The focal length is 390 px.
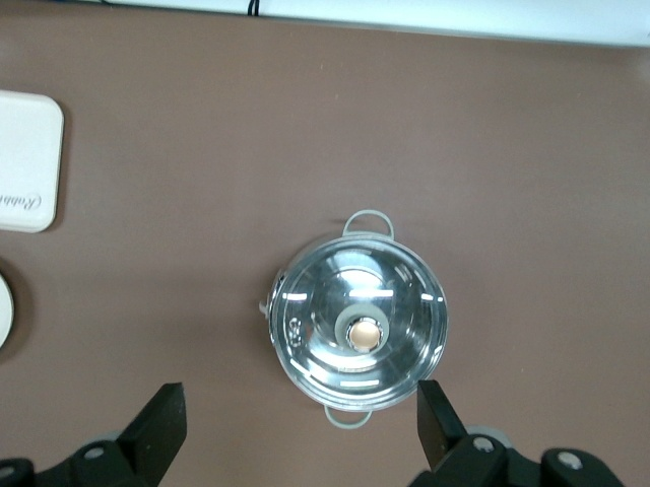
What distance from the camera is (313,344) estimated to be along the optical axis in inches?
23.66

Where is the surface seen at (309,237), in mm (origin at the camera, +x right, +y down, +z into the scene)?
(-30, -12, 656)

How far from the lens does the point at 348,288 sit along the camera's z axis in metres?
0.625

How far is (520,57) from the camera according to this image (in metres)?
0.656

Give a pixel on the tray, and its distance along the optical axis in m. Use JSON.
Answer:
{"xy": [24, 162], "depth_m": 0.633}

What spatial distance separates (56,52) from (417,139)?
0.608 metres

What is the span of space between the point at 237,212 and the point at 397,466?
514 millimetres

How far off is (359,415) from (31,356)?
21.90 inches

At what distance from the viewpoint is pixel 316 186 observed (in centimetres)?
65.4

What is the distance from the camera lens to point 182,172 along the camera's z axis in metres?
0.646

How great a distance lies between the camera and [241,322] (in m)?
0.658

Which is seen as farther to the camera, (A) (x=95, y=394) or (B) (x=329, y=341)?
(A) (x=95, y=394)

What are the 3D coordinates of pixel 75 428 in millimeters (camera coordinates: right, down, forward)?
(-423, 309, 654)

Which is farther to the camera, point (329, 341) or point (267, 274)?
point (267, 274)

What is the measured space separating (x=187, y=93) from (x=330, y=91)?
9.27 inches

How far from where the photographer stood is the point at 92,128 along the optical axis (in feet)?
2.097

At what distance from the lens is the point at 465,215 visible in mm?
663
